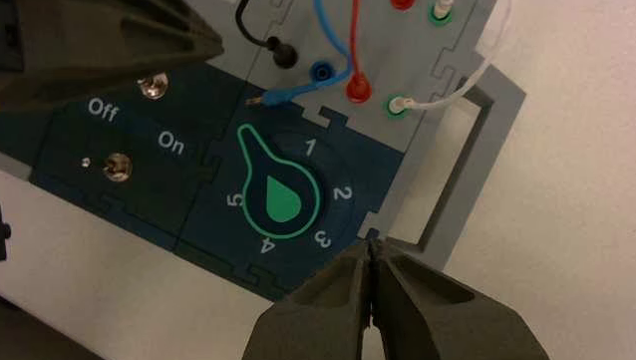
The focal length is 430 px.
- camera-nearest of the point at (567, 330) and the point at (424, 278): the point at (424, 278)
- the point at (7, 130) depth: 27 cm
- the point at (7, 130) to the point at (474, 247) straight line: 32 cm
